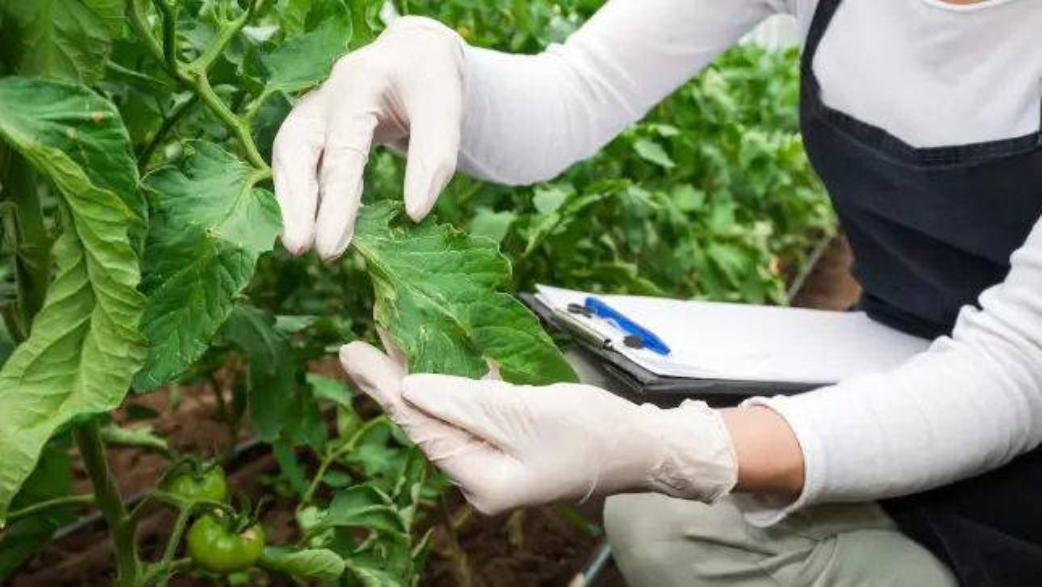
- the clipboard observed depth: 0.992 metres
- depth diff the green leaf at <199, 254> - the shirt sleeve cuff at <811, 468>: -0.147 metres
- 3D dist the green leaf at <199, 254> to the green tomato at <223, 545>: 0.203 metres
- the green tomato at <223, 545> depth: 0.888 metres
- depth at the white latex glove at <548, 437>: 0.847 metres
